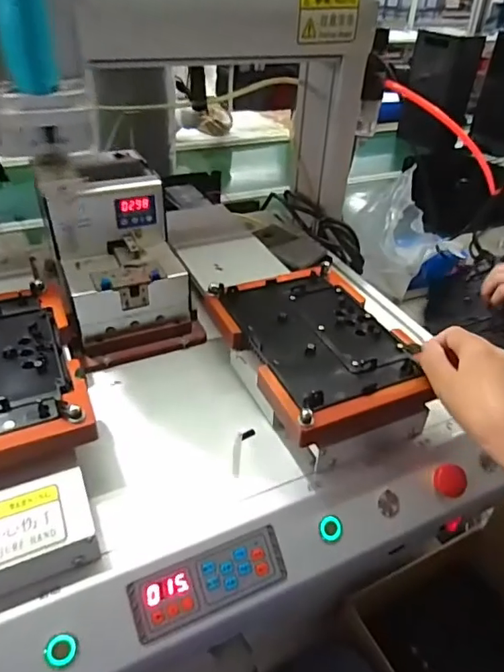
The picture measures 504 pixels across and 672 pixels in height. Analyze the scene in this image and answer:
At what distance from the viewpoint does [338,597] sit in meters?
0.614

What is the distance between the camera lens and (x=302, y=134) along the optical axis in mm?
750

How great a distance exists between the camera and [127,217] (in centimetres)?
54.8

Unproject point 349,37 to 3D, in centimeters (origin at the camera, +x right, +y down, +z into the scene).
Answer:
(11.7, -35.6, 59.2)

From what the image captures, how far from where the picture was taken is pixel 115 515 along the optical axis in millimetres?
391

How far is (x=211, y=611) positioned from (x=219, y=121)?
1469 mm

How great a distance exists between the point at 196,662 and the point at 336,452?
368mm

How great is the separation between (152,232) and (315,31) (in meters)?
0.298

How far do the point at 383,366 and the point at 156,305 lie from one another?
24.9 centimetres

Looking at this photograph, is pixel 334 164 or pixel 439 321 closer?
pixel 334 164

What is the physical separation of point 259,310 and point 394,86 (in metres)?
0.376

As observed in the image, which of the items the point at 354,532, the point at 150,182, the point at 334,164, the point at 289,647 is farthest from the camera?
the point at 334,164

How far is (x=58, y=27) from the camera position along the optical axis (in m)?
0.398

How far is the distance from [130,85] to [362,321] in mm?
902

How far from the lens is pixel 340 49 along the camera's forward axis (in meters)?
0.612

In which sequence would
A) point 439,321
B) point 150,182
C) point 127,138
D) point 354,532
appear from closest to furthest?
point 354,532 < point 150,182 < point 439,321 < point 127,138

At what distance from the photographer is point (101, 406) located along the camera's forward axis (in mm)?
478

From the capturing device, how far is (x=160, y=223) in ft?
1.878

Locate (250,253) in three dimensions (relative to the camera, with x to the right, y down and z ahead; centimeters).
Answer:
(-0.2, -11.3, 68.0)

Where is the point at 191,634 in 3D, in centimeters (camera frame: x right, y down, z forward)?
(-4.4, 21.9, 36.4)

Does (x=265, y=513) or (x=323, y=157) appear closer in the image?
(x=265, y=513)

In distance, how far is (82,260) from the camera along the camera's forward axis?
0.544 m

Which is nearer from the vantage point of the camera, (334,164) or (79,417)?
(79,417)
